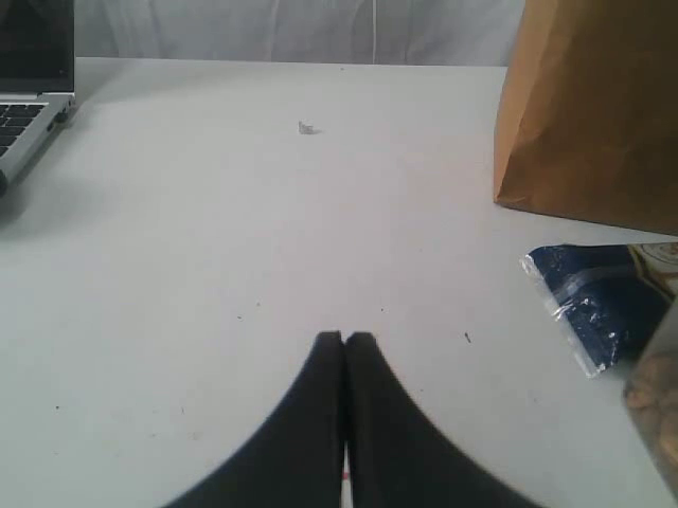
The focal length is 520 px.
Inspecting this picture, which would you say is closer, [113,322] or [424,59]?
[113,322]

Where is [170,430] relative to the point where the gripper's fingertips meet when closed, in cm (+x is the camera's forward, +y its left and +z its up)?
(13.6, 8.3, -6.5)

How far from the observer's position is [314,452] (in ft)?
0.233

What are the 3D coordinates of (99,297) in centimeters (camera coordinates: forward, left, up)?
(32.8, 14.9, -4.2)

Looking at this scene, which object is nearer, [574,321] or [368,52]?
[574,321]

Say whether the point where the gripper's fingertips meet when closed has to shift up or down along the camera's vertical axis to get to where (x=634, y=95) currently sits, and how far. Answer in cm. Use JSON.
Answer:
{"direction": "up", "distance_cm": 11.7}

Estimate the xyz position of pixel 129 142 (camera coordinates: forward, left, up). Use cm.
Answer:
(50.4, 19.9, 8.5)

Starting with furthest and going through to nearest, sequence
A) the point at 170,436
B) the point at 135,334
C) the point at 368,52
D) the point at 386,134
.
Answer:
the point at 368,52 > the point at 386,134 > the point at 135,334 > the point at 170,436

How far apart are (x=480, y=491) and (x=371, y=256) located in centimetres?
31.3

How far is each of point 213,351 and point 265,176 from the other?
0.202 meters

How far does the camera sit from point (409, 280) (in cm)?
35.4

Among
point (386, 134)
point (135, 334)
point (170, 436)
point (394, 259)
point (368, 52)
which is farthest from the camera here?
point (368, 52)

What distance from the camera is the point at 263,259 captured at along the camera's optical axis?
0.365 meters

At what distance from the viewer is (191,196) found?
1.407 ft

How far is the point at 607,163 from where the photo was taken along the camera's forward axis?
37.0 centimetres

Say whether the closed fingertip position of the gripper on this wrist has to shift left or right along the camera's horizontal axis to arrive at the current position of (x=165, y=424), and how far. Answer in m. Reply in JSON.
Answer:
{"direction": "left", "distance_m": 0.086}

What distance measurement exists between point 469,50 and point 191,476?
679mm

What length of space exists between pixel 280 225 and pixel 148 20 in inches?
19.76

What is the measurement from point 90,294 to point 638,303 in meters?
0.330

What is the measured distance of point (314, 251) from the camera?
0.375 metres

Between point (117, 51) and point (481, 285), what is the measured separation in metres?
0.663

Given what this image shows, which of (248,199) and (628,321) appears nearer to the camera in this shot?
(628,321)

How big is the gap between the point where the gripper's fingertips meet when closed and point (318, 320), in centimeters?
20.2

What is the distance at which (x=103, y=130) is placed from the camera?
0.521 m

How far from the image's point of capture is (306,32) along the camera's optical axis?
0.738 metres

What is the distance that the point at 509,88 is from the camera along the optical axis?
45.9cm

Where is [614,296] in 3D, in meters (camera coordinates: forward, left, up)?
(0.308, -0.163, -0.039)
